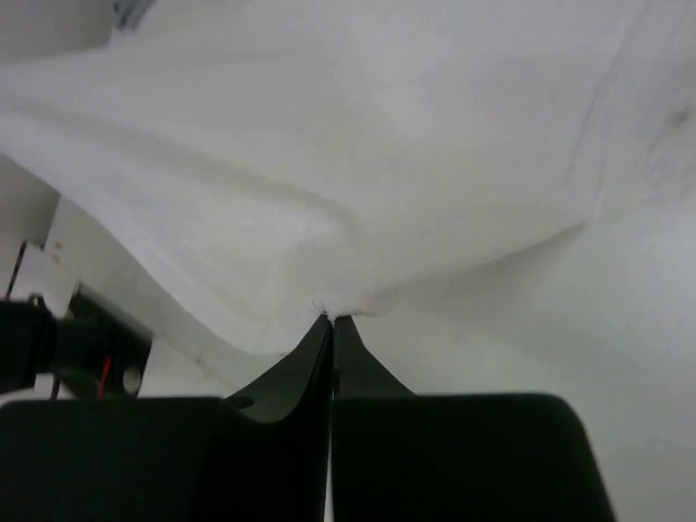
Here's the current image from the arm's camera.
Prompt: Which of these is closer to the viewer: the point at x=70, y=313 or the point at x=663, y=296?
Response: The point at x=663, y=296 sits closer.

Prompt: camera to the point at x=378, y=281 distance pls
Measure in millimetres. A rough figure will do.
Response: It's 301 mm away.

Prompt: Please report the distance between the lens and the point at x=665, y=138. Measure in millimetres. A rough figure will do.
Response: Close to 231 mm.

